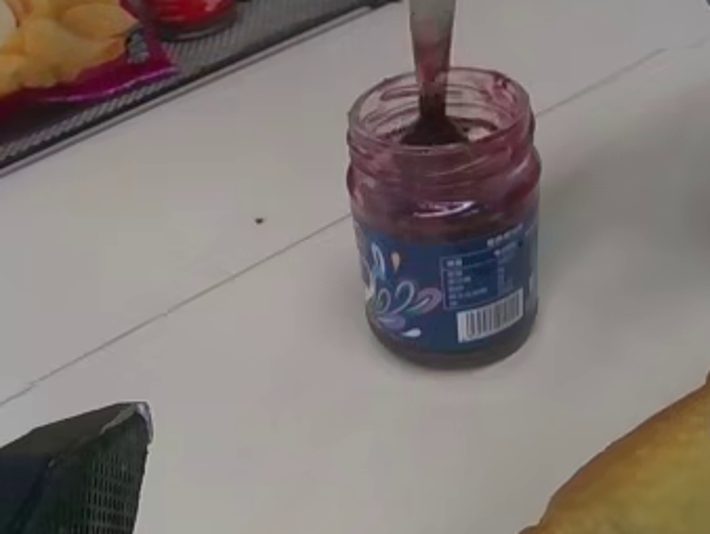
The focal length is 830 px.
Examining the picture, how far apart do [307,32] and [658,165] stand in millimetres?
244

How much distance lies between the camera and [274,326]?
30.2 cm

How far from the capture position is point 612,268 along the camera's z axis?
30.3cm

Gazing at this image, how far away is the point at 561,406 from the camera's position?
0.829 ft

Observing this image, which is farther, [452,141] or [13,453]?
[452,141]

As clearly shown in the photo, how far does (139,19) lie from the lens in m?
0.461

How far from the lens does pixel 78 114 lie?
0.456m

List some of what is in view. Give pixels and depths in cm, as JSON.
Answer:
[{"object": "jam", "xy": [446, 226], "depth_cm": 23.3}]

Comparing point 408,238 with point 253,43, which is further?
point 253,43

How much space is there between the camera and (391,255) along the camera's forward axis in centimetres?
24.4

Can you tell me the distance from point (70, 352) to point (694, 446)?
0.215 meters

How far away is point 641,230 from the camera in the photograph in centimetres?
31.9

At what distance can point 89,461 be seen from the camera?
3.16 inches

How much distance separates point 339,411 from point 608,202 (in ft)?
0.481

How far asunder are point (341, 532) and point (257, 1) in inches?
16.55

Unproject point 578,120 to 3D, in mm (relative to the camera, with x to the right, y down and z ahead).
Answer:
(103, -66, 390)

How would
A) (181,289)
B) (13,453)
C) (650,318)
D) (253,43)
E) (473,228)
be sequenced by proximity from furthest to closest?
(253,43) > (181,289) > (650,318) > (473,228) > (13,453)

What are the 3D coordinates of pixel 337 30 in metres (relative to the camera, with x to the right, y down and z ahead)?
(-0.010, -0.139, 0.512)
